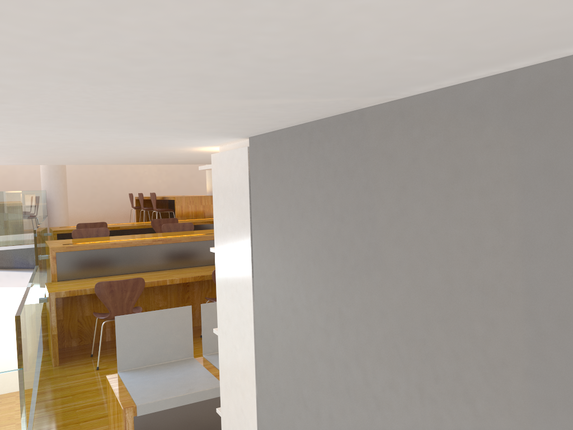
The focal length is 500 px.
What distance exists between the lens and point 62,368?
3970 mm

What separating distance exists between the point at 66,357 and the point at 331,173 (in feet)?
12.6

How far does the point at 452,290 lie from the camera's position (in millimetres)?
875

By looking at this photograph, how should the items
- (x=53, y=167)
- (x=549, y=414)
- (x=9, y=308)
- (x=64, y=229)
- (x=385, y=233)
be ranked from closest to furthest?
(x=549, y=414) → (x=385, y=233) → (x=64, y=229) → (x=53, y=167) → (x=9, y=308)

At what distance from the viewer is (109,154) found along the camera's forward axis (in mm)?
2115

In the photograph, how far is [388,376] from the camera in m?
1.04

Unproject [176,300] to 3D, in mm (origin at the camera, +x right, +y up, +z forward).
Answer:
(-1101, -860, 4967)

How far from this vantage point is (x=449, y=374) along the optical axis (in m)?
0.89

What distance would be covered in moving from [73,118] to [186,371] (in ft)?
6.91

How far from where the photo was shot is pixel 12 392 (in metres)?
2.54

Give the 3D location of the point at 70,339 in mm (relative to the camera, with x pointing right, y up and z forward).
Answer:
(-1965, -1131, 4509)

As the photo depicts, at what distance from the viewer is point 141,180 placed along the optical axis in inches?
453

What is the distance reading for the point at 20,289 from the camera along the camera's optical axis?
1048 centimetres

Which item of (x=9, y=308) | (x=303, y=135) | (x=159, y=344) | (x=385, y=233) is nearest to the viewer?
(x=385, y=233)

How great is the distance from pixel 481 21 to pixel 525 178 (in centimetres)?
31

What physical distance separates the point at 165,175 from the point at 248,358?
10.5m

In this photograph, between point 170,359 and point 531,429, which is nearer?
point 531,429

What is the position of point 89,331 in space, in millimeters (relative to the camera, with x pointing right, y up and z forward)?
(-1823, -1078, 4586)

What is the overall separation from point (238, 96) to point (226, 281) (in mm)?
1071

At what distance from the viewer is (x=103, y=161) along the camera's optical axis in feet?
8.46

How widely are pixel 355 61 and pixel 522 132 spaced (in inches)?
11.0

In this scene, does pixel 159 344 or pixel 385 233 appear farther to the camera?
pixel 159 344
